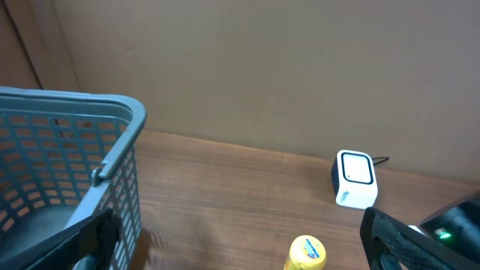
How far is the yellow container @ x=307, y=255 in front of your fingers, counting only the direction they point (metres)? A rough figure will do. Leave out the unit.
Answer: 0.19
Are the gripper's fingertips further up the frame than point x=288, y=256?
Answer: yes
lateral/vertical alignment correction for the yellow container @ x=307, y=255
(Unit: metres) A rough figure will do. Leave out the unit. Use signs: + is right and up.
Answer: [0.11, -0.27]
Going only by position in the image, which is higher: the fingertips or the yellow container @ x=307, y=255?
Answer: the fingertips
